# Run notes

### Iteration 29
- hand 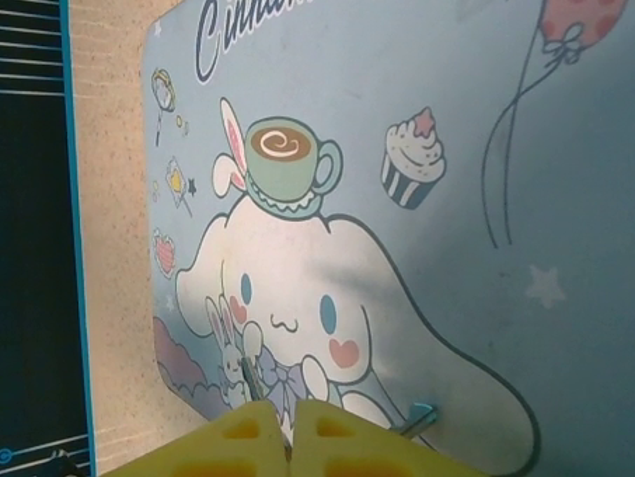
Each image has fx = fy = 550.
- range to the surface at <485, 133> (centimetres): 7.8
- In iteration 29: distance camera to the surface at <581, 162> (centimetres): 6.8

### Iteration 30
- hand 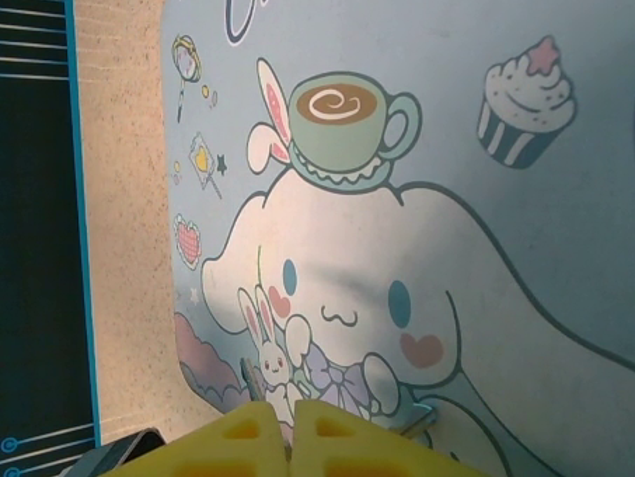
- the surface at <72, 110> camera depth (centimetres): 63.8

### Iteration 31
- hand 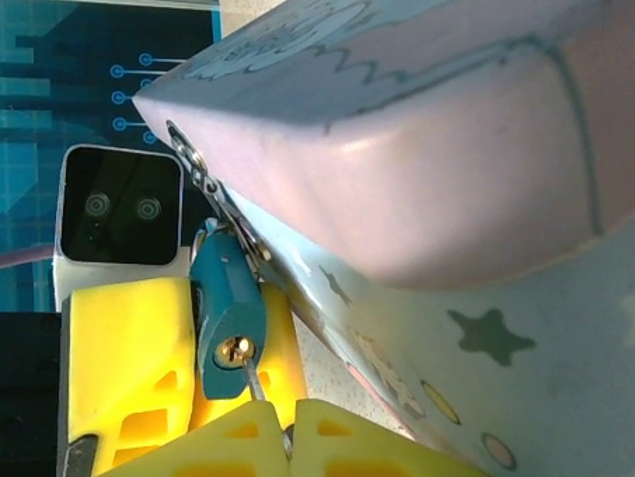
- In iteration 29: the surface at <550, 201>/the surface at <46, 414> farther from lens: surface at <46, 414>
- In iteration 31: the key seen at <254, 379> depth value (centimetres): 11.0

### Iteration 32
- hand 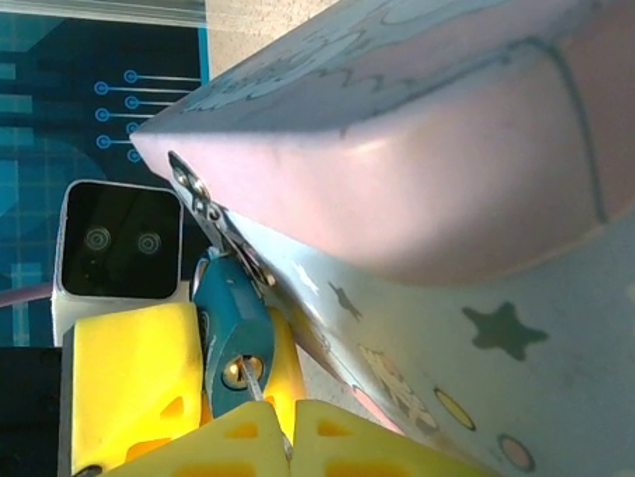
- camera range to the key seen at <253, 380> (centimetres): 10.5

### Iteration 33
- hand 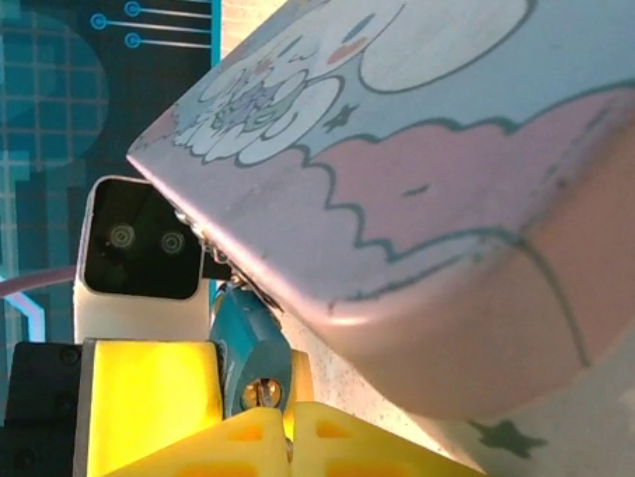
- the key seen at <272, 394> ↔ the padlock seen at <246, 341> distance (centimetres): 1.1
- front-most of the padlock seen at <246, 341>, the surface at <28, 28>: padlock seen at <246, 341>
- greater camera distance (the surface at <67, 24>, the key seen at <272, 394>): surface at <67, 24>
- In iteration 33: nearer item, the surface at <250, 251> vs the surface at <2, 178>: surface at <250, 251>

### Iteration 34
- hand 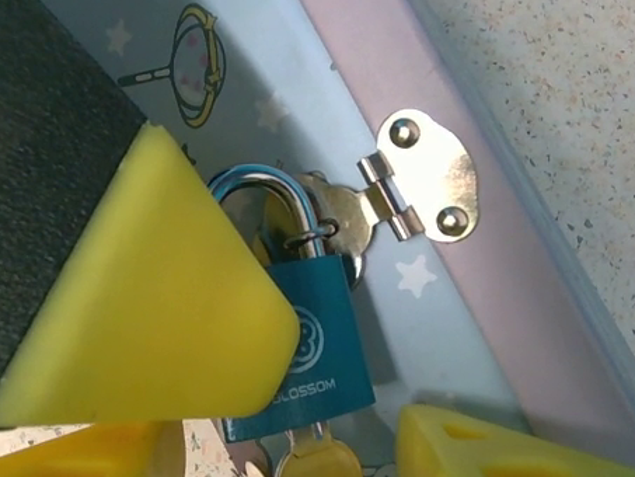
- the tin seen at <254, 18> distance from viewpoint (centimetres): 9.8
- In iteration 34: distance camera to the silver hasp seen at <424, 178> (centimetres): 9.0
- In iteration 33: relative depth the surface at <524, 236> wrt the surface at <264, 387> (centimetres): -5.4
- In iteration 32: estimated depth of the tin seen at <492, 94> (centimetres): 4.2
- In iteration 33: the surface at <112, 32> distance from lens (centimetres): 63.6
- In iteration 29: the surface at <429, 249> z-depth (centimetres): 8.9
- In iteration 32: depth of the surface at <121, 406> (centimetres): 10.6
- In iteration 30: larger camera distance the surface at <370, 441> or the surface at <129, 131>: surface at <129, 131>
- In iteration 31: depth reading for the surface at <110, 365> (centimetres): 10.9
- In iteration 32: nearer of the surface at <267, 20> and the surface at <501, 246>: surface at <501, 246>
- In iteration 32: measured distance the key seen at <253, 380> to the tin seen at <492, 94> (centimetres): 7.8
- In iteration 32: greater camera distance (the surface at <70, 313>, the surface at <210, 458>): surface at <70, 313>
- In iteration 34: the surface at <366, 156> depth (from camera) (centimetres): 9.2
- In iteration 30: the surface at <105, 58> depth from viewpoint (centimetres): 48.2
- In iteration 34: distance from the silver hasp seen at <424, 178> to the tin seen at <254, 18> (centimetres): 4.3
